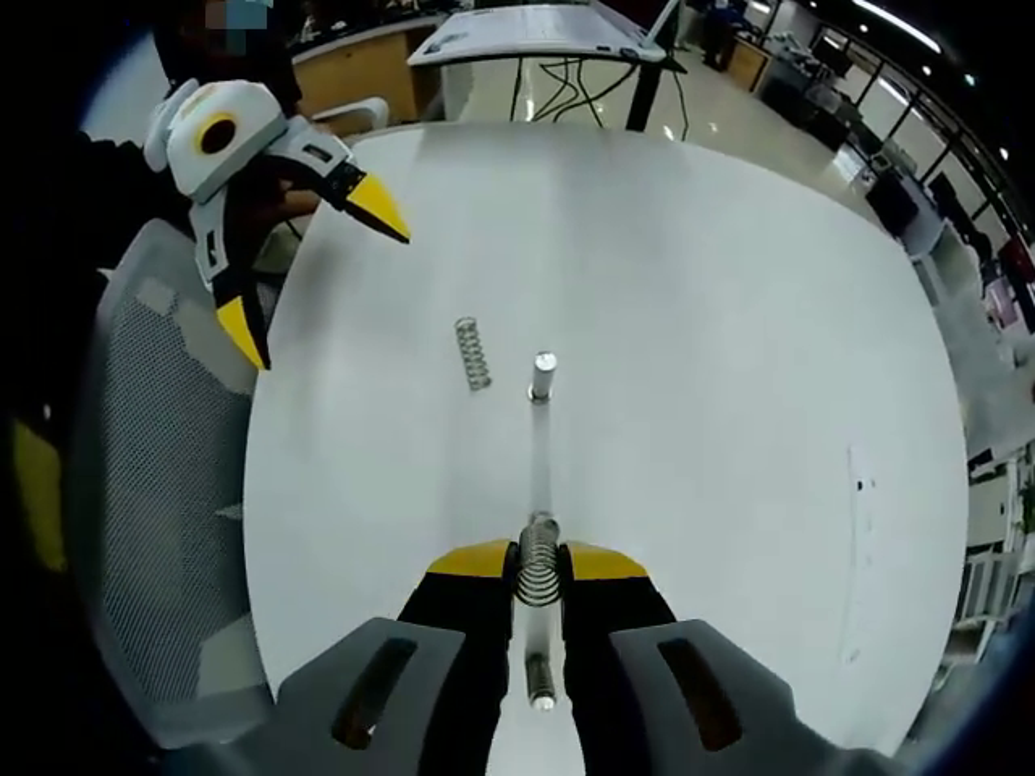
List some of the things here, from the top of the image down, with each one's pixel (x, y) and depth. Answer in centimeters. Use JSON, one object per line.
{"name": "metal rod", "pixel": [545, 362], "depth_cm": 18.2}
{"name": "white table", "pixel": [754, 404], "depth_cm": 24.3}

